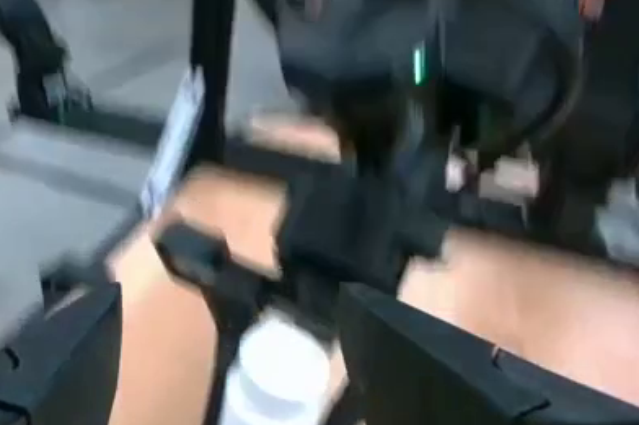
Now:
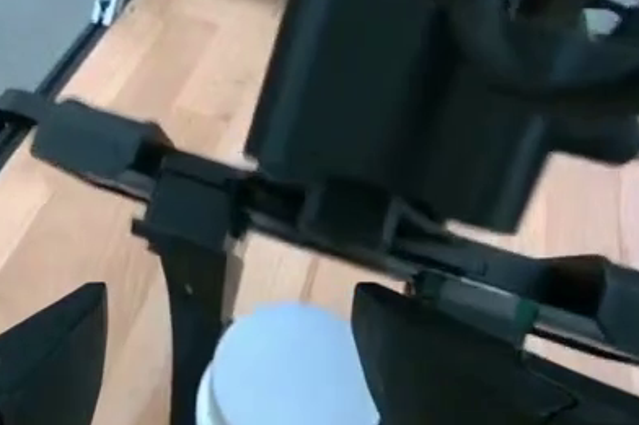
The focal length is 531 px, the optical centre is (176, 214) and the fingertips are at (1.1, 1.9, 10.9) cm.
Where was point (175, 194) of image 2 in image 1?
[231, 276]
